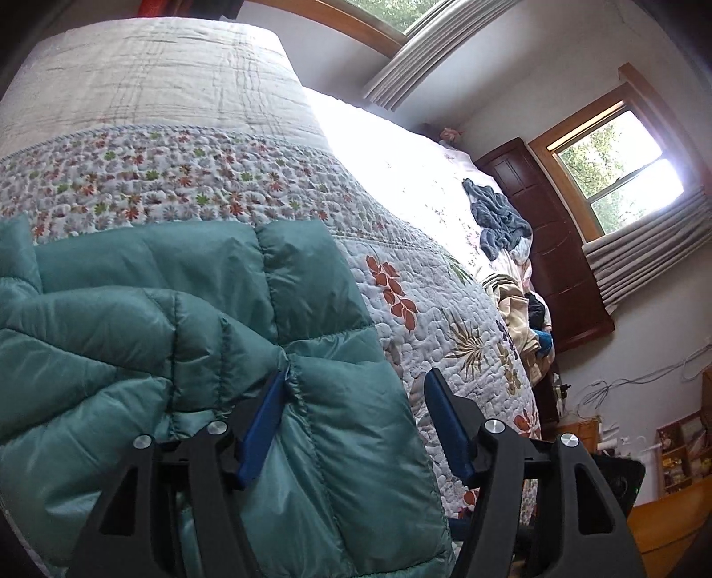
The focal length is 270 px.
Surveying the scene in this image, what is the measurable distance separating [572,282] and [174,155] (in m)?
2.314

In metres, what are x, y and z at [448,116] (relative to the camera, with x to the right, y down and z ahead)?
(0.862, -1.720, 1.999)

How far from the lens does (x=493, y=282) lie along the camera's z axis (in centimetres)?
96.3

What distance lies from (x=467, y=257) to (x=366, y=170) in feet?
2.113

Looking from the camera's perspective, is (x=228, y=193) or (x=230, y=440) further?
(x=228, y=193)

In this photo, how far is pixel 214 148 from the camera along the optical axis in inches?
9.63

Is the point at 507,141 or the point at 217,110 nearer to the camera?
the point at 217,110

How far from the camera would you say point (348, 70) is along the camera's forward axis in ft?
4.273

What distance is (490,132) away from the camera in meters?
1.967

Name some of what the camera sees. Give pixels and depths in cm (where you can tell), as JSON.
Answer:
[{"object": "blue garment", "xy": [499, 218], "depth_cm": 157.4}, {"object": "window", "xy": [623, 173]}, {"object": "folded teal jacket", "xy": [187, 355]}, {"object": "quilt", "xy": [445, 319], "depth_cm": 36.2}, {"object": "dark cabinet", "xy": [556, 249], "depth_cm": 166.5}]

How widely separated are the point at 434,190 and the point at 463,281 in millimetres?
1033

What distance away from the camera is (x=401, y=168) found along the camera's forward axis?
1.168m

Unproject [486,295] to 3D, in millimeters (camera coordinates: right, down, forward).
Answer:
(260, -13, 499)

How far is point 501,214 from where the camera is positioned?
1585mm

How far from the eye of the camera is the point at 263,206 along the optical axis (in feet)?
0.842

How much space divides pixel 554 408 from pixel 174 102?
239.3 cm

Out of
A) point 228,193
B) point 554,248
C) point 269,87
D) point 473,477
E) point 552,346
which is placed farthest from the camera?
point 554,248

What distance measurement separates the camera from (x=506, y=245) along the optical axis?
1.571 meters
